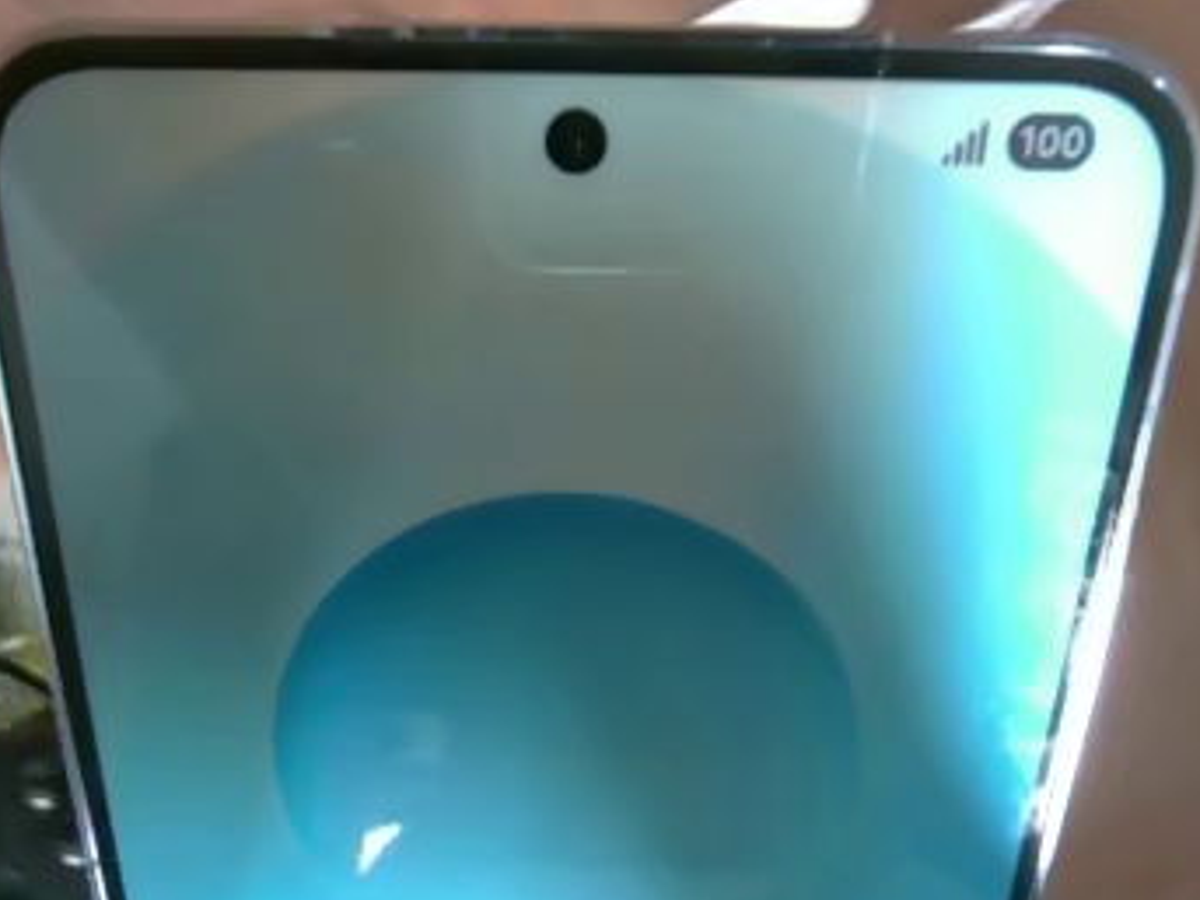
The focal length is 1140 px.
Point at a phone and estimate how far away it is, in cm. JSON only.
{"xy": [582, 362], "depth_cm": 6.9}
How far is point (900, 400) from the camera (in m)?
0.070
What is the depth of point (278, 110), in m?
0.064
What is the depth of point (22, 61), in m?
0.063
